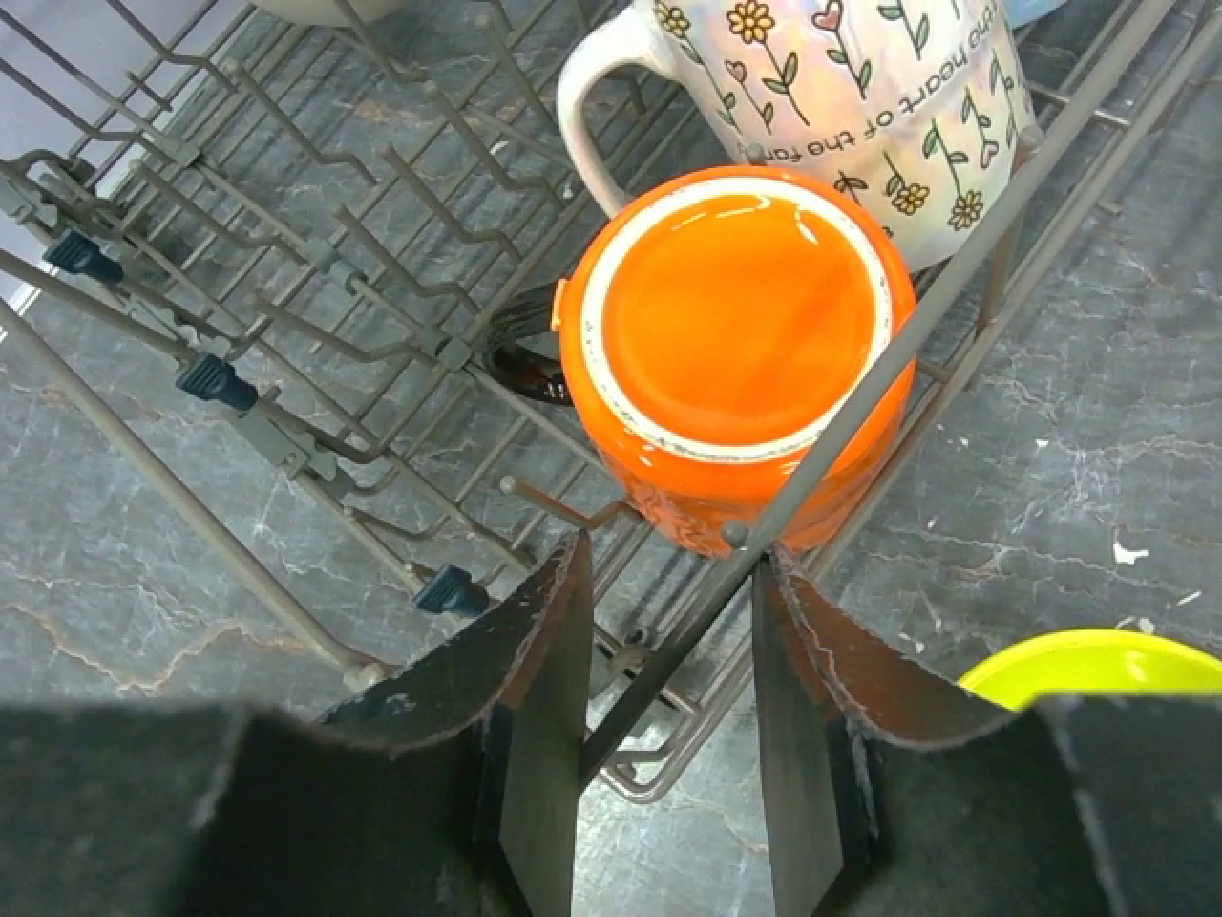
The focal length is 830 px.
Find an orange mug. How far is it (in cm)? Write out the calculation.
Position in the image: (737, 295)
Edge pixels: (607, 467), (822, 184)
Size in the image = √((822 − 607)² + (467 − 184)²) = 355 px
Physical size ≈ 8.4 cm
Distance from the camera = focal length × physical size / size in the image = 830 × 8.4 / 355 = 19.6 cm
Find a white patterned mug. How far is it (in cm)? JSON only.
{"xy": [856, 90], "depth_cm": 20.9}
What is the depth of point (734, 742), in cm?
28.6
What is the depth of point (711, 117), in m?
0.23
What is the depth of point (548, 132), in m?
0.38
